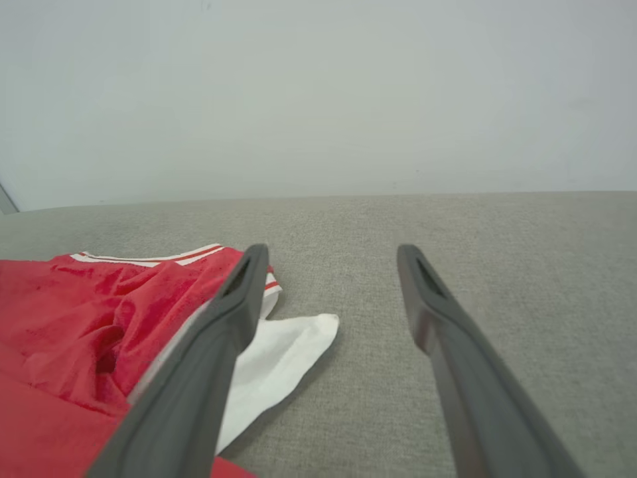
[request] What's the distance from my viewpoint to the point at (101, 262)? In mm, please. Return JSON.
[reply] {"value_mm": 299}
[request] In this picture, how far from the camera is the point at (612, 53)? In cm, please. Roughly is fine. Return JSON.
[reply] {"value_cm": 40}
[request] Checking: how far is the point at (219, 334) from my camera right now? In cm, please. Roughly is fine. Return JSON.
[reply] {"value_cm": 8}
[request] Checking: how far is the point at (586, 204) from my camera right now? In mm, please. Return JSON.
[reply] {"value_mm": 327}
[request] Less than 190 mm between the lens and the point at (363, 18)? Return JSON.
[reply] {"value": false}
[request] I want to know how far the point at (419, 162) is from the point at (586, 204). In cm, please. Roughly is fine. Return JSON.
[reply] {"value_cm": 26}
